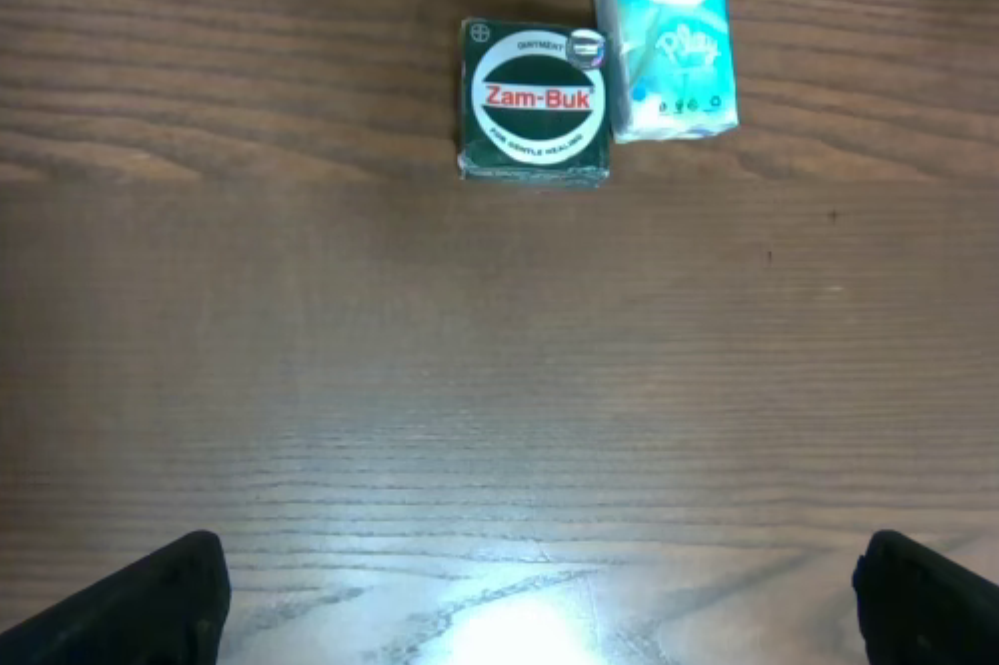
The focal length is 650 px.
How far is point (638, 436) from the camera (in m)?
0.30
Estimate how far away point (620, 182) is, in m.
0.30
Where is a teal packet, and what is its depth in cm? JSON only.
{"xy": [664, 16], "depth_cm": 26.7}
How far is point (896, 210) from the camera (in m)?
0.32
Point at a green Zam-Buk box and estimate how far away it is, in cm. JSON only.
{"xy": [536, 108], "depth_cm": 27.0}
